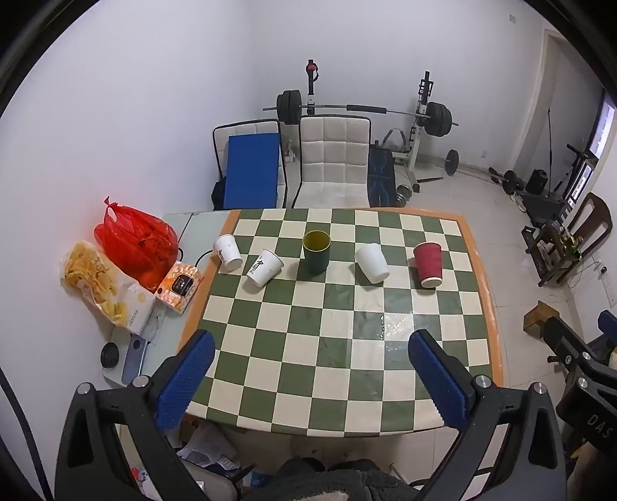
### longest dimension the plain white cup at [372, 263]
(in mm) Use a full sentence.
In the real world, the longest dimension of the plain white cup at [372, 263] is about 107 millimetres.

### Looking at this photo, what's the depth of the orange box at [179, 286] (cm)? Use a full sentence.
Relative to the camera, the orange box at [179, 286] sits at a depth of 57.6 centimetres.

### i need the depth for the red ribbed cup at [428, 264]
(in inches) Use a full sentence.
The z-distance from the camera to the red ribbed cup at [428, 264] is 22.6 inches.

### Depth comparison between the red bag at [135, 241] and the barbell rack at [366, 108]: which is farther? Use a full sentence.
Out of the red bag at [135, 241] and the barbell rack at [366, 108], the one further from the camera is the barbell rack.

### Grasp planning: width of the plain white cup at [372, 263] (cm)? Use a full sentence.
Measured across, the plain white cup at [372, 263] comes to 7.0 centimetres.

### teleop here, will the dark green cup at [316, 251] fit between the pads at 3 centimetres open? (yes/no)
No

